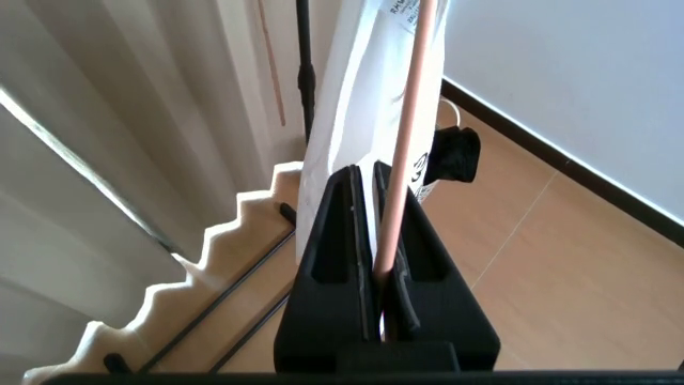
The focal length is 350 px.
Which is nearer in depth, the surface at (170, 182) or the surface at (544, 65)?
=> The surface at (170, 182).
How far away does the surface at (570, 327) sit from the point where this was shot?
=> Approx. 121.1 cm.
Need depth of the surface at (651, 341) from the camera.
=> Approx. 119.1 cm.
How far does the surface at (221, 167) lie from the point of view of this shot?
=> Approx. 115.5 cm.
